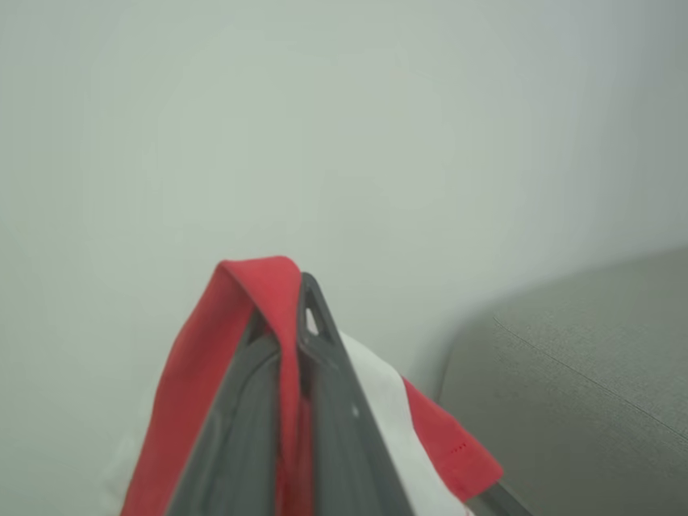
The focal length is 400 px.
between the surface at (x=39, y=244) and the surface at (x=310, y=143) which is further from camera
The surface at (x=310, y=143).

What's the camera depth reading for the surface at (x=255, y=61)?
~385 mm.

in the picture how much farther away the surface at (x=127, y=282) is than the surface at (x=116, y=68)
~78 mm.

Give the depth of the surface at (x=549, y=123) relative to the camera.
~636 mm.

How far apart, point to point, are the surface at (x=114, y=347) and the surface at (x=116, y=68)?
~301 mm.

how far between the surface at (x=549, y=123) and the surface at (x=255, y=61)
~469 mm.

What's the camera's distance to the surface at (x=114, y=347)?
~421 mm.

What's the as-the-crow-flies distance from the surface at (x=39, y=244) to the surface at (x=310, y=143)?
~305 mm.

